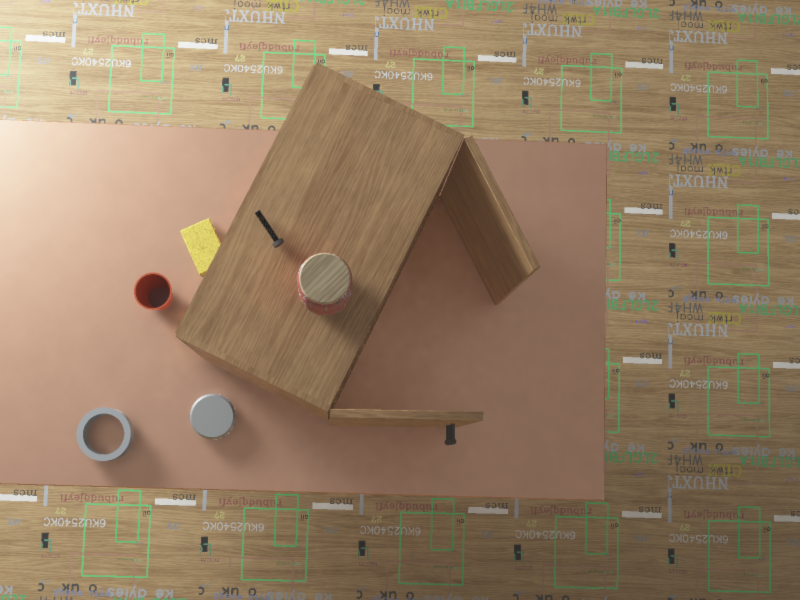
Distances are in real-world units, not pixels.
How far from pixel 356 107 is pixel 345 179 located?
0.387 ft

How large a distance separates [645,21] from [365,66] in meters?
0.71

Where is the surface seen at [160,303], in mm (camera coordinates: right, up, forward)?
(-457, -7, 2497)

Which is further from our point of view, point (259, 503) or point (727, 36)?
point (727, 36)

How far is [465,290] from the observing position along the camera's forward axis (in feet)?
8.32

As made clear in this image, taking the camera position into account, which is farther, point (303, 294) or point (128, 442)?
point (128, 442)

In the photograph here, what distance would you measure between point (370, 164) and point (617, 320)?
1289 mm

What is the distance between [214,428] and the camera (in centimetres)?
244.3

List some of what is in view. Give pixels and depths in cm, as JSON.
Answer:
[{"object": "bolt", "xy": [269, 230], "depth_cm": 203.5}, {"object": "cup", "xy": [153, 291], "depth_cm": 249.9}]

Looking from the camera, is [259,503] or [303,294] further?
[259,503]

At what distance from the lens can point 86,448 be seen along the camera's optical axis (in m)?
2.41

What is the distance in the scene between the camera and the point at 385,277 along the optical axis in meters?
2.05

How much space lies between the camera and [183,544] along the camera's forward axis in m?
3.07

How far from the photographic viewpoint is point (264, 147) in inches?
100.33

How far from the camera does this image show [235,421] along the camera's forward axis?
2469mm

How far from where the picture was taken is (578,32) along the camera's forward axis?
327.5 centimetres

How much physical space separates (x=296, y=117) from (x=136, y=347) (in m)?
0.66

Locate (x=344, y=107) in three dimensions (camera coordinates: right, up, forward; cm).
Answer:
(-8.8, 30.6, 207.9)
